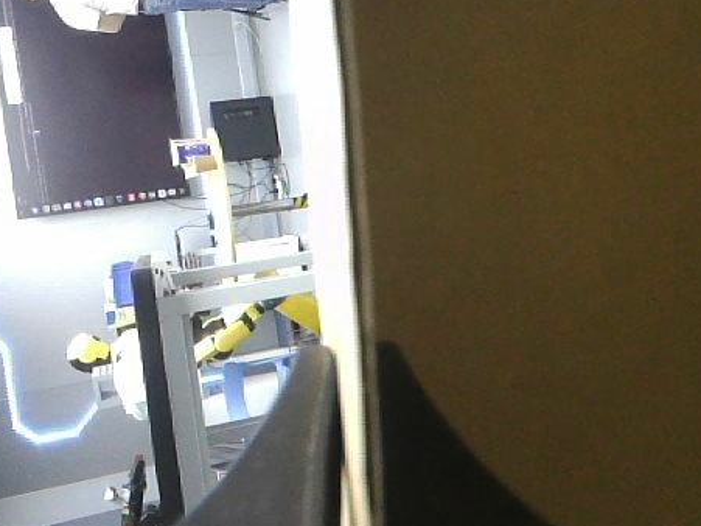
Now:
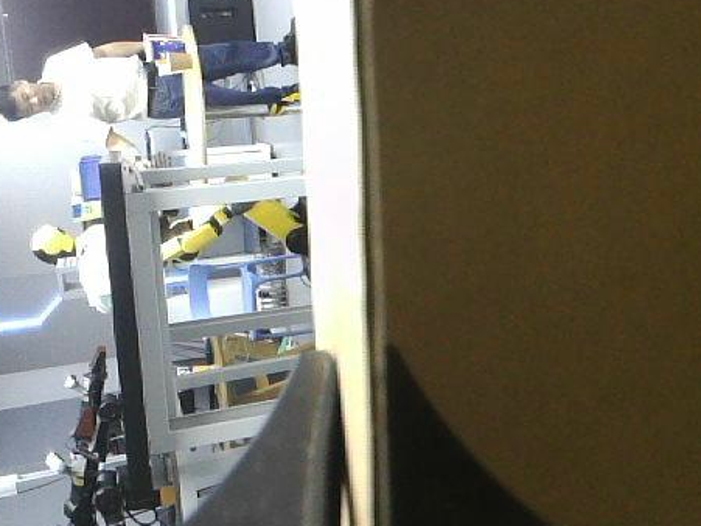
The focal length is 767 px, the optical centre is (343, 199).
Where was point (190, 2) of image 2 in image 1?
[213, 105]
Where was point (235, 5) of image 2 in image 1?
[256, 104]
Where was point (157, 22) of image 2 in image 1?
[183, 129]
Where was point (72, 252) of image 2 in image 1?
[107, 360]
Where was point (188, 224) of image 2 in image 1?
[221, 322]
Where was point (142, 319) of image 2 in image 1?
[178, 421]
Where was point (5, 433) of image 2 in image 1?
out of view
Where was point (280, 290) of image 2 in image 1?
hidden
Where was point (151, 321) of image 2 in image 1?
[187, 422]
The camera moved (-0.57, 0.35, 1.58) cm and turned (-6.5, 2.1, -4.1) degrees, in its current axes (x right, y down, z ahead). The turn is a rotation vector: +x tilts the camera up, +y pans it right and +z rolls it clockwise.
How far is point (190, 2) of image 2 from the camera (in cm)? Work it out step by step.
Match in image 1: (213, 105)
Lens distortion: small
Corrected for the turn = (213, 105) rotated by (6.5, -2.1, 4.1) degrees = (191, 4)
Parallax in y = 4 - 2 = 2 px, too small to triangulate
Depth by eye ≈ 467.7 cm
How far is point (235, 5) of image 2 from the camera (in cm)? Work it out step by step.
Match in image 1: (256, 104)
Lens distortion: small
Corrected for the turn = (256, 104) rotated by (6.5, -2.1, 4.1) degrees = (236, 6)
Parallax in x = 236 - 235 = 1 px, too small to triangulate
Depth by eye ≈ 473.4 cm
